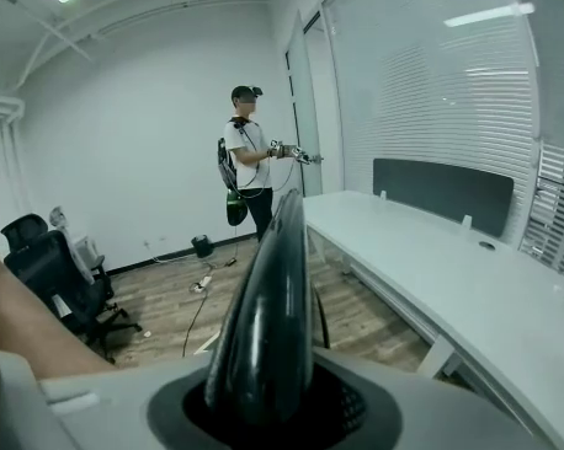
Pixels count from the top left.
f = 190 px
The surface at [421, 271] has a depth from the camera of 0.4 meters.
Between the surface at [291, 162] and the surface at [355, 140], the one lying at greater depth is the surface at [291, 162].
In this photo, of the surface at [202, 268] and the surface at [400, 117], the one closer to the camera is the surface at [400, 117].
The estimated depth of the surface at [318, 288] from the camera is 1.5 meters.
